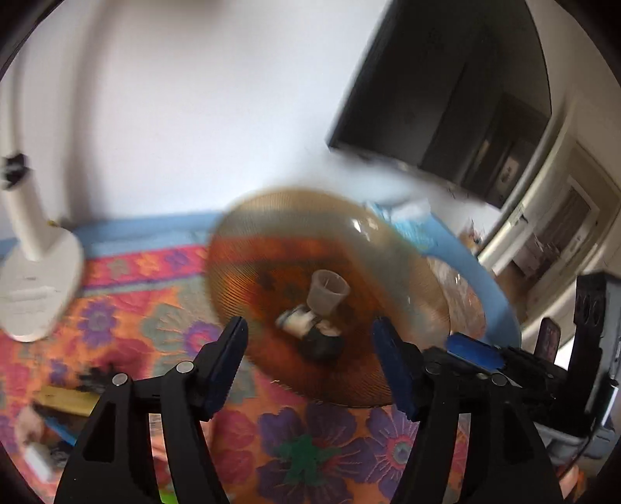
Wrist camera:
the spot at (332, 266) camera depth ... 0.33 metres
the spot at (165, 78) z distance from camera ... 0.17 metres
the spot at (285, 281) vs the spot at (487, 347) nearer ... the spot at (487, 347)
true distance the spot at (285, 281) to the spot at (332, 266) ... 0.08 metres
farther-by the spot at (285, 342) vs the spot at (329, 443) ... 0.06 metres
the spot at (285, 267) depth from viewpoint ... 0.30 metres
